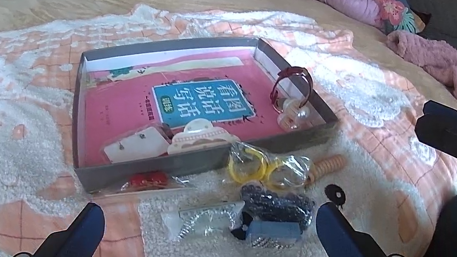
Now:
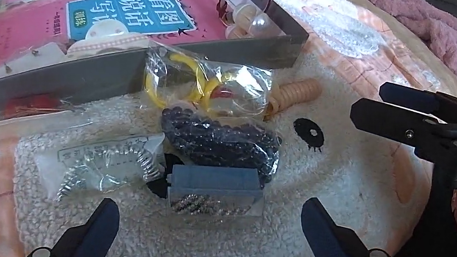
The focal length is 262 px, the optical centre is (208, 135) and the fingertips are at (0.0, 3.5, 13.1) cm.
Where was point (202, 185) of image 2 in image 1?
[266, 232]
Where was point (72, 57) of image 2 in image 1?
[177, 146]
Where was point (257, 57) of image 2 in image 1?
[301, 141]
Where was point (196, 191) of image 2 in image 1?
[263, 235]
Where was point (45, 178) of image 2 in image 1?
[169, 228]
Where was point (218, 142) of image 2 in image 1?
[275, 206]
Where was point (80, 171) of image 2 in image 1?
[193, 223]
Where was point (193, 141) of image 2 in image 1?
[261, 206]
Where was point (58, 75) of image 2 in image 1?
[169, 160]
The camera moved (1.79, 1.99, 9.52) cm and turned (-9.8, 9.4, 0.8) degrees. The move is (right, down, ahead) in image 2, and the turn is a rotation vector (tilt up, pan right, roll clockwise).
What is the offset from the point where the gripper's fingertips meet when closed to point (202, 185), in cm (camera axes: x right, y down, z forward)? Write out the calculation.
Match in image 1: (266, 232)
Lens distortion: too large to triangulate
Estimated depth: about 11.6 cm
Right of the camera = (x - centre x) * depth / focal length = (202 - 208) * 11.6 / 262 = -0.3 cm
Down from the camera = (y - centre y) * depth / focal length = (185 - 135) * 11.6 / 262 = 2.2 cm
Offset = (right, down, depth) - fingertips = (-0.3, 2.2, 11.6) - (0.0, 3.5, 13.1) = (-0.3, -1.3, -1.5) cm
Between the fingers? maybe
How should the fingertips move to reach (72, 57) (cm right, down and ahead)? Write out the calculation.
Match in image 1: (177, 146)
Lens distortion: too large to triangulate
Estimated depth: about 15.0 cm
Right of the camera: about -9.0 cm
Down from the camera: about -5.2 cm
Offset = (right, down, depth) - fingertips = (-9.0, -5.2, 15.0) - (0.0, 3.5, 13.1) = (-9.0, -8.7, 1.9) cm
Between the fingers? no
